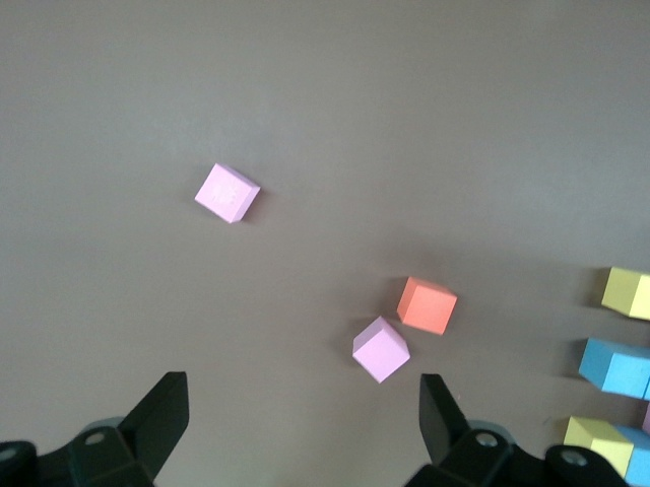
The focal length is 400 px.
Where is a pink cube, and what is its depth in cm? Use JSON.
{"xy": [226, 193], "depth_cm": 56.0}
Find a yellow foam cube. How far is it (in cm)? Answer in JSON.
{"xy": [596, 435], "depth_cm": 60.0}
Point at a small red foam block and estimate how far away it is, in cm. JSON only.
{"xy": [428, 303], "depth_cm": 56.8}
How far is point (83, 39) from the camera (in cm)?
59.5
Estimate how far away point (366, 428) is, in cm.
66.6
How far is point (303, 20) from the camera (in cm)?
57.9
